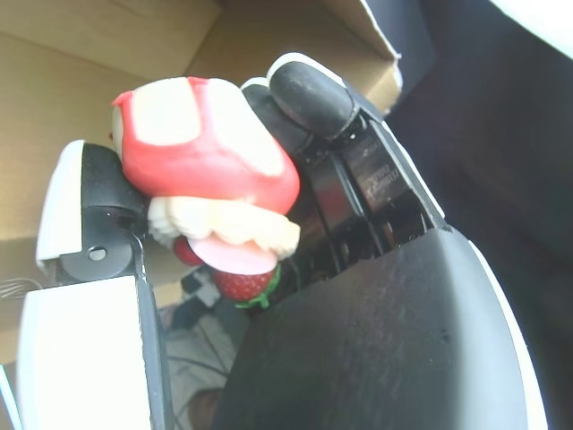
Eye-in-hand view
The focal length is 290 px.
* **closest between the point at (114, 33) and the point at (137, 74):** The point at (114, 33).
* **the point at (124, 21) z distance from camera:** 22 centimetres.
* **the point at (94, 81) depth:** 23 centimetres.
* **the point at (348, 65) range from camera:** 20 centimetres.
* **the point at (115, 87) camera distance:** 25 centimetres.
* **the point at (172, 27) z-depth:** 25 centimetres.
